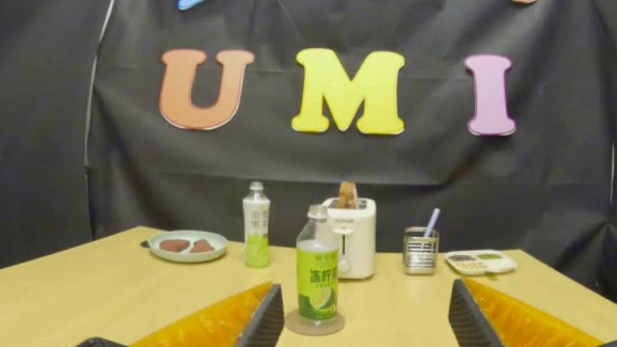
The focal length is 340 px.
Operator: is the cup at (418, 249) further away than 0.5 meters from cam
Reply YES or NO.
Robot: YES.
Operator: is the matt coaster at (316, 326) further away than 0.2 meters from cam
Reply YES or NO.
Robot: YES.
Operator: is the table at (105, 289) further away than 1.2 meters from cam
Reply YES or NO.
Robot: NO.
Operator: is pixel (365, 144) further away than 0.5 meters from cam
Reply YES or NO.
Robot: YES.
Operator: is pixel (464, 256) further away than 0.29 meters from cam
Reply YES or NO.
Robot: YES.
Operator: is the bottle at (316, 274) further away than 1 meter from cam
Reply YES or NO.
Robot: NO.
